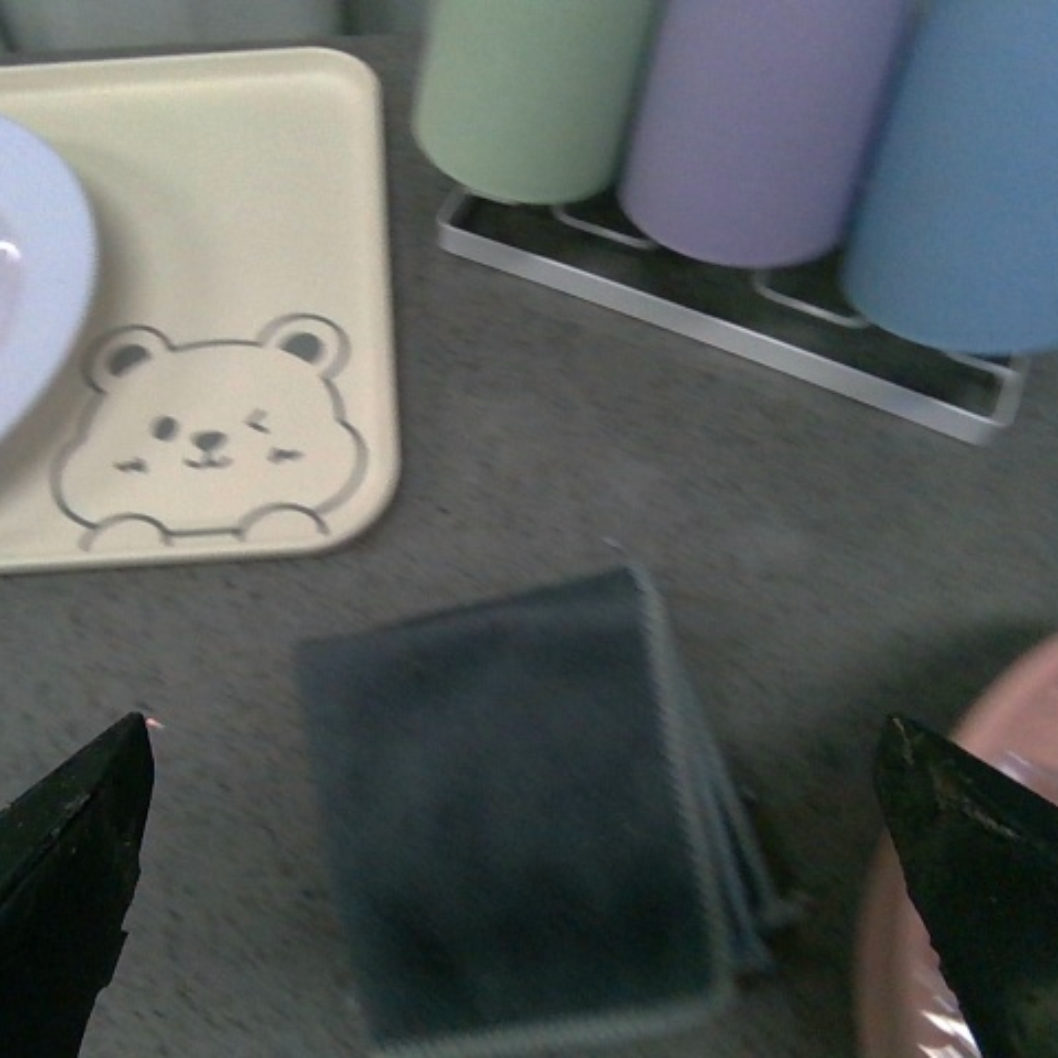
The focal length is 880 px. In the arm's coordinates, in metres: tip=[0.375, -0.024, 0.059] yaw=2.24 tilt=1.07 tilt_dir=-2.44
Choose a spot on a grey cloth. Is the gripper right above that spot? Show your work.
Grey cloth: pixel (545, 858)
Going straight down, the gripper lands at: (479, 930)
Error right in the image ≈ 0.019 m
Error up in the image ≈ 0.018 m
Image right, in the arm's axes = (cos(yaw), sin(yaw)) = (cos(2.24), sin(2.24)) = (-0.620, 0.784)
Image up, in the arm's axes = (-sin(yaw), cos(yaw)) = (-0.784, -0.620)
Move = error right · image right + error up · image up = 0.019 · (-0.620, 0.784) + 0.018 · (-0.784, -0.620) = (-0.026, 0.004) m
New position = tip + move = (0.375, -0.024) + (-0.026, 0.004) = (0.349, -0.020) m
Length of the move = √((-0.026)² + 0.004²) = 0.026 m
Lined up (within 0.02 m)? 0.026 ≥ 0.02, so no
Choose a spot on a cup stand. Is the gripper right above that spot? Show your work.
Cup stand: pixel (785, 318)
Going straight down, the gripper lands at: (479, 930)
Error right in the image ≈ 0.122 m
Error up in the image ≈ 0.217 m
Image right, in the arm's axes = (cos(yaw), sin(yaw)) = (cos(2.24), sin(2.24)) = (-0.620, 0.784)
Image up, in the arm's axes = (-sin(yaw), cos(yaw)) = (-0.784, -0.620)
Move = error right · image right + error up · image up = 0.122 · (-0.620, 0.784) + 0.217 · (-0.784, -0.620) = (-0.246, -0.039) m
New position = tip + move = (0.375, -0.024) + (-0.246, -0.039) = (0.129, -0.063) m
Length of the move = √((-0.246)² + (-0.039)²) = 0.249 m
Lined up (within 0.02 m)? 0.249 ≥ 0.02, so no
